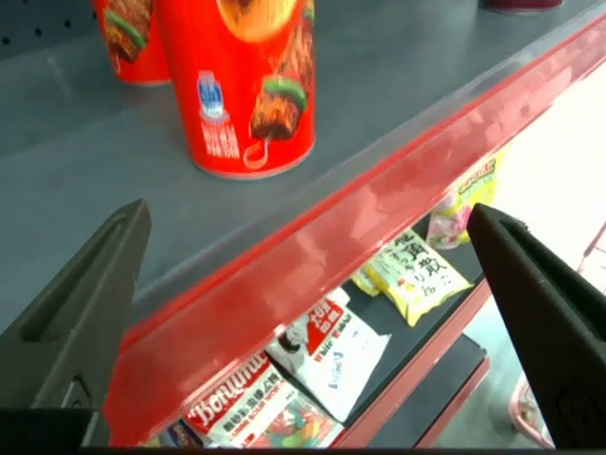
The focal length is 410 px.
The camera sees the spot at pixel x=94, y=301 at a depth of 3.5 inches.
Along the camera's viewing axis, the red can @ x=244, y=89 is 6.7 inches out.
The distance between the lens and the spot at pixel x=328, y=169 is 8.0 inches.
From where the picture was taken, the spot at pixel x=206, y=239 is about 6.8 inches away.
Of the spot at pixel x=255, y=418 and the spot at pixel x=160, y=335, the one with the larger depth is the spot at pixel x=255, y=418.
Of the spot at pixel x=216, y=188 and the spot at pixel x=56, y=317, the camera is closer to the spot at pixel x=56, y=317.
